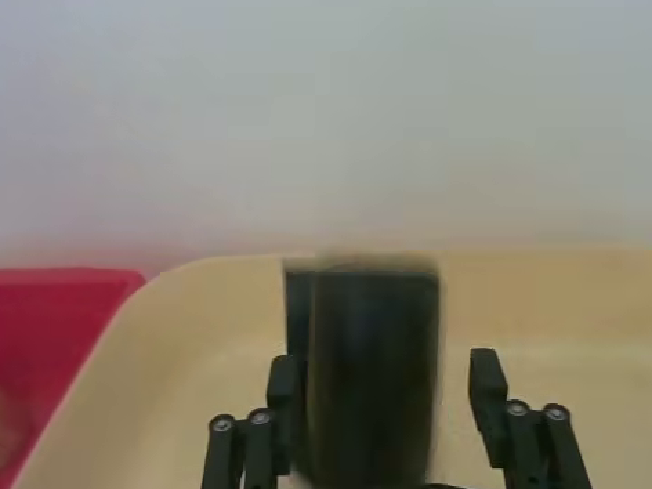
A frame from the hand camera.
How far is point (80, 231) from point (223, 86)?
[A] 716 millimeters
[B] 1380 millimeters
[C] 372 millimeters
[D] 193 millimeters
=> [D]
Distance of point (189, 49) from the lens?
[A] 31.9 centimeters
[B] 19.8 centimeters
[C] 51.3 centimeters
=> [A]
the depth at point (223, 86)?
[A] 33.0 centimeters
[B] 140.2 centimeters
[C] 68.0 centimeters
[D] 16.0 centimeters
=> [A]
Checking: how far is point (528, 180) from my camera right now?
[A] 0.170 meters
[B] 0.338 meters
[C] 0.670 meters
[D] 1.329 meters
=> [B]
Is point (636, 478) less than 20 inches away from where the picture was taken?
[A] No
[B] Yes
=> [B]
